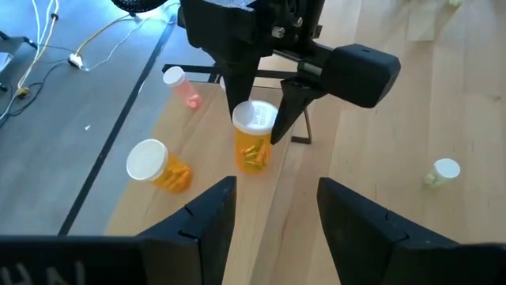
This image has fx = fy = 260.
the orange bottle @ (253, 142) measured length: 8.5 cm
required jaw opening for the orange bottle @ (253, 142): 3.7 cm
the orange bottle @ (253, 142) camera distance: 26.2 cm
